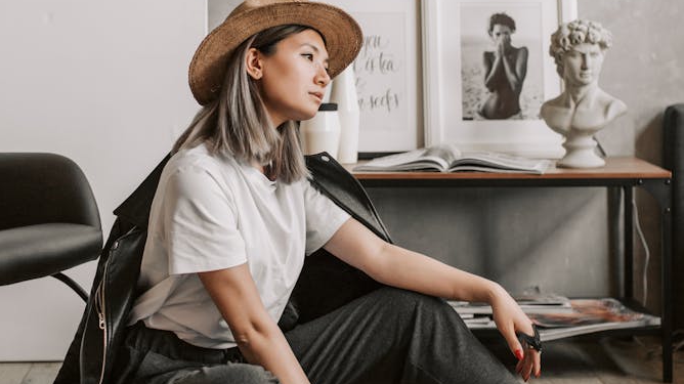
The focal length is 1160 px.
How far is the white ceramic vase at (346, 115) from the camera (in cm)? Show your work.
Endpoints: (341, 72), (352, 165)
Physical span ≈ 27.0 cm
Span in the image = sqrt((352 - 341)^2 + (165 - 72)^2) = 94 px
Distance from the camera = focal length * physical span / span in the image = 1160 * 27.0 / 94 = 333.2 cm
